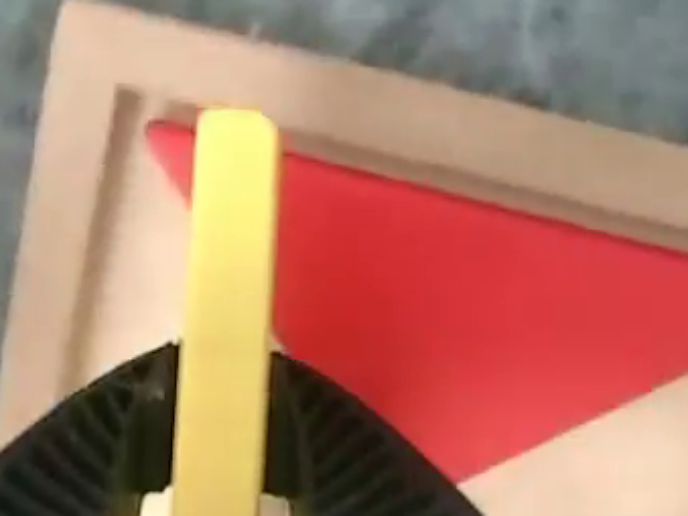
<question>How far back from the lens is the tray seen at x=63, y=189? A rough figure will do.</question>
<answer>Around 0.13 m.</answer>
<question>Range to the spot at x=445, y=179? A rough figure will do.</question>
<answer>Around 0.13 m.</answer>
<question>What's the depth of the red triangle seen at x=486, y=313 in this frame? A rough figure will do.</question>
<answer>Around 0.14 m.</answer>
<question>What distance separates the spot at x=567, y=145 from the tray seen at x=63, y=189? A rough figure will do.</question>
<answer>Around 0.07 m.</answer>
<question>How far is the spot at x=147, y=112 from me, looking through this camera? A rough figure will do.</question>
<answer>Around 0.13 m.</answer>
<question>Distance, the red triangle seen at x=486, y=313 to the spot at x=445, y=179? A rough figure will do.</question>
<answer>Around 0.02 m.</answer>
<question>So is the spot at x=650, y=283 further from the camera than 0.06 m, would you say?</question>
<answer>Yes.</answer>
